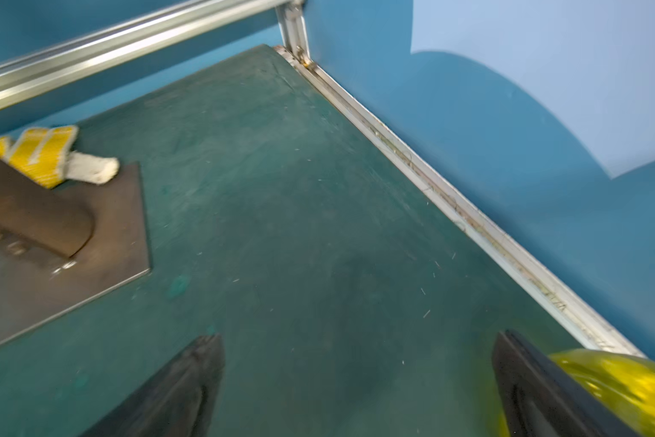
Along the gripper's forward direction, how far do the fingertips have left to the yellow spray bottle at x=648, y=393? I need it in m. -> Approx. 0.014m.
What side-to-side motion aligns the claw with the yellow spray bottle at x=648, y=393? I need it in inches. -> That's 5.1in right.
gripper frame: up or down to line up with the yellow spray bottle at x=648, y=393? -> The gripper should go down.
